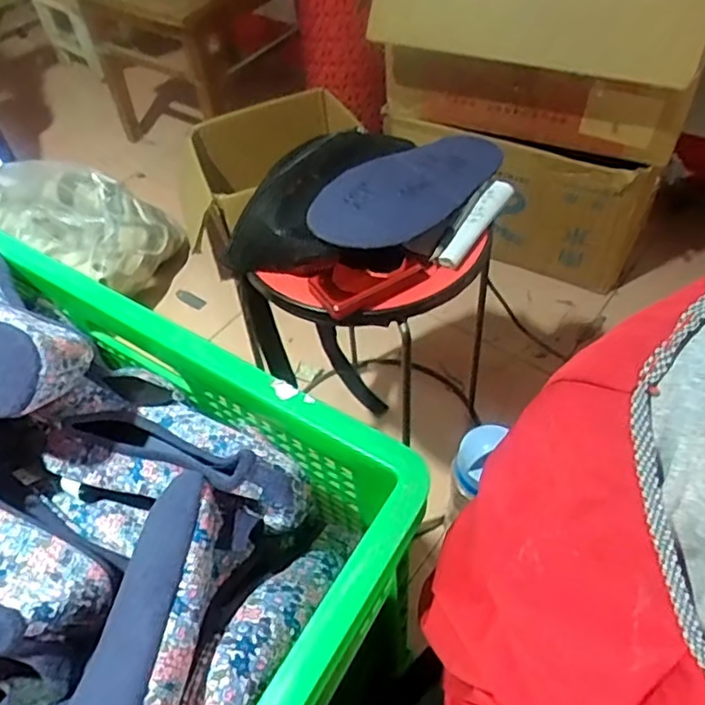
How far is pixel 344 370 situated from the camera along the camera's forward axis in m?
1.15

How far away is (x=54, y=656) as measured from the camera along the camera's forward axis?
390mm

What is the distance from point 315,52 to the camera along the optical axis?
1.46m

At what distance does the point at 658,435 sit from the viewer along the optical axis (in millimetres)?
256

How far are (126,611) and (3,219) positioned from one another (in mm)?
1033

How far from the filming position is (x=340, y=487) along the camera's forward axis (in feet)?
1.78

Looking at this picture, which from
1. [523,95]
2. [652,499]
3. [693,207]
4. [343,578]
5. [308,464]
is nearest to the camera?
[652,499]

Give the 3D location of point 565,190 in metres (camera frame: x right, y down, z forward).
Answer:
(0.382, -0.291, 1.119)

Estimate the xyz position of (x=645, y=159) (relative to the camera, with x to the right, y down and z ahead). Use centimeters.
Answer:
(49.7, -32.7, 105.3)

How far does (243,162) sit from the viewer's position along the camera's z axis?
1.52 meters

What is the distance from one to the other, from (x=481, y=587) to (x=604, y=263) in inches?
38.56

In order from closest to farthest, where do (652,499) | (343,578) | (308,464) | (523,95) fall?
(652,499), (343,578), (308,464), (523,95)

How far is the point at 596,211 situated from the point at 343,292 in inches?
27.76

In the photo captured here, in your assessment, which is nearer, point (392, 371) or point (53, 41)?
point (392, 371)

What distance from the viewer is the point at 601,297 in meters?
1.25

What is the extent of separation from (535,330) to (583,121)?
384mm

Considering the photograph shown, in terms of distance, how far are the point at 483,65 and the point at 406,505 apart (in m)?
0.83

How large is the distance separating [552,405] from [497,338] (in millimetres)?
909

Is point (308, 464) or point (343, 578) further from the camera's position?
point (308, 464)

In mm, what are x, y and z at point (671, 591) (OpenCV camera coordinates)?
(132, 99, 258)

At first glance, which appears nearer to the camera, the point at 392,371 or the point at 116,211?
the point at 392,371

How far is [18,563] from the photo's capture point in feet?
1.36

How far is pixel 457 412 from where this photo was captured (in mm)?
1098
